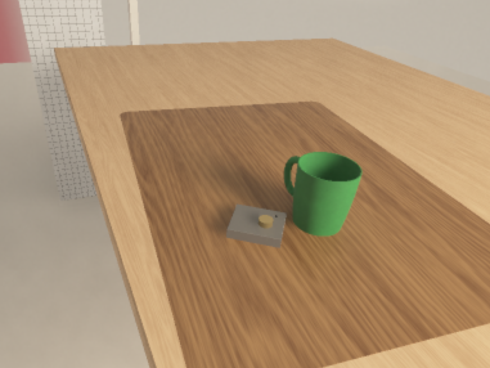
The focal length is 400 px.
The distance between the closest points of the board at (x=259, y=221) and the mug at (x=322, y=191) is 0.8 centimetres.
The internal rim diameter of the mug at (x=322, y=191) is 7.3 centimetres.
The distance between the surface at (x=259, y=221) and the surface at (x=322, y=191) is 8.3 centimetres.
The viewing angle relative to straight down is 59 degrees.
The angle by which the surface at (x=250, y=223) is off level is 0 degrees.
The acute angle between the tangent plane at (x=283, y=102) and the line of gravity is 90 degrees.
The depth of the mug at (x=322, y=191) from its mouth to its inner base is 8.0 centimetres.
